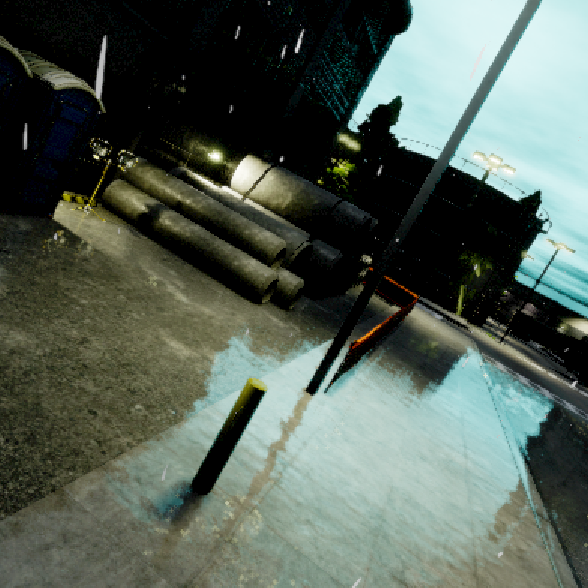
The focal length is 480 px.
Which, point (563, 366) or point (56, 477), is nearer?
point (56, 477)

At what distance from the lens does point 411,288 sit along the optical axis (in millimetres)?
45968

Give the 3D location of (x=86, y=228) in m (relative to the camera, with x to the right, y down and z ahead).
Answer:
(-4.86, -1.57, 11.25)

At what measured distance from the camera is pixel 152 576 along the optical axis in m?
3.64

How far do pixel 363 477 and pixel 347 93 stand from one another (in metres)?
25.0

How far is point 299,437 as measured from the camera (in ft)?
22.3

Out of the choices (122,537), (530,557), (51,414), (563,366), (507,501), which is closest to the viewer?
(122,537)

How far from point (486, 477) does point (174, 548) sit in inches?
276

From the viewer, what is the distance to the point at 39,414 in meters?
4.80

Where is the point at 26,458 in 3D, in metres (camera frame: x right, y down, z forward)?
(-2.28, 1.38, 4.23)

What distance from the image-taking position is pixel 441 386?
14353 mm

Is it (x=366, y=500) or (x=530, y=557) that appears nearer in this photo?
(x=366, y=500)

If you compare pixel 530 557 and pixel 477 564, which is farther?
pixel 530 557

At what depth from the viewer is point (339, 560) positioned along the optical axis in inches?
192

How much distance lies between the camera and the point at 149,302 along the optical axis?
9.00m

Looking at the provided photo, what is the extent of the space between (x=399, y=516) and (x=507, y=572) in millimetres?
1585

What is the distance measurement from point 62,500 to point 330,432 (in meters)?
4.34

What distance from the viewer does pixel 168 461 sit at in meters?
4.91

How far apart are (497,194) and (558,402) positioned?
76.3ft

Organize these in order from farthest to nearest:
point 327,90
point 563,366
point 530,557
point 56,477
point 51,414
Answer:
point 563,366 → point 327,90 → point 530,557 → point 51,414 → point 56,477

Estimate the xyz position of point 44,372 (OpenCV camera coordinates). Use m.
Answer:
(-2.77, 0.85, 5.44)

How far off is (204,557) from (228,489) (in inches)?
37.3

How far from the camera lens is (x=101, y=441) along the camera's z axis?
4899 mm
